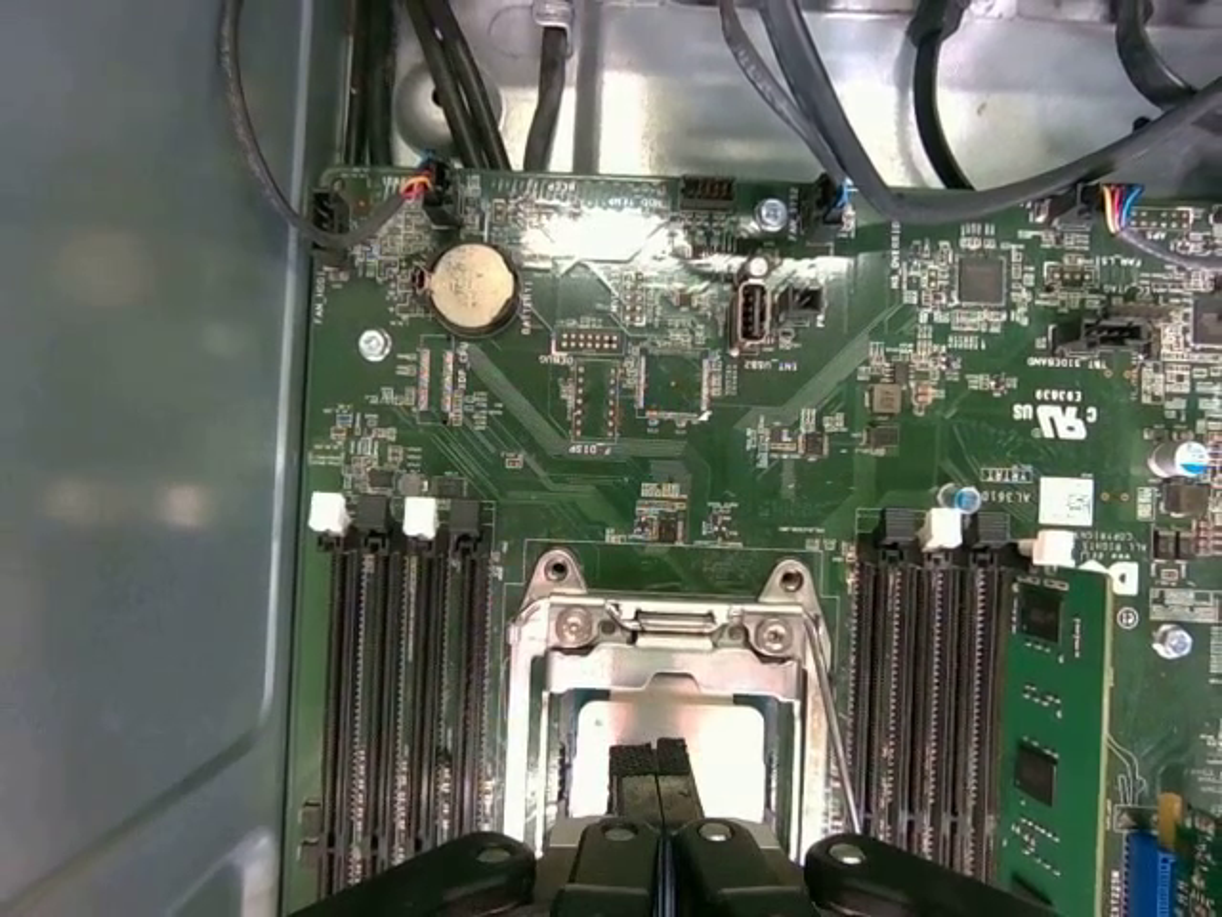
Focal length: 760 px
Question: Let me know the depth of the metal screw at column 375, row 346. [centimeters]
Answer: about 18 cm

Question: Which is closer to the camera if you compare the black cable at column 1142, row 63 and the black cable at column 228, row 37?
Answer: the black cable at column 228, row 37

